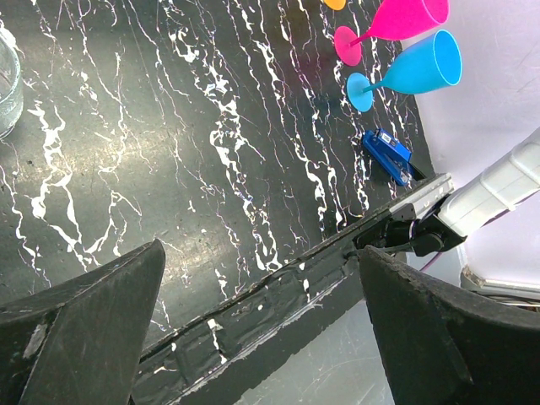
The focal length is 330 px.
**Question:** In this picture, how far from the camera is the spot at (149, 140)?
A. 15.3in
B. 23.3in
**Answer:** A

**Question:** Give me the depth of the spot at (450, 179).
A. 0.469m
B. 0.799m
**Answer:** B

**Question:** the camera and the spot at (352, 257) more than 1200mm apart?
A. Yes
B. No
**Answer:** B

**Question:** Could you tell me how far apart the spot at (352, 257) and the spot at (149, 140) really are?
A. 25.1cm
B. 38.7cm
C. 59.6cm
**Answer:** B

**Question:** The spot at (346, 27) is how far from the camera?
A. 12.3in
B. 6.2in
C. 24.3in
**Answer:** C

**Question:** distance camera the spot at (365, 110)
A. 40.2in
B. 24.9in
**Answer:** B

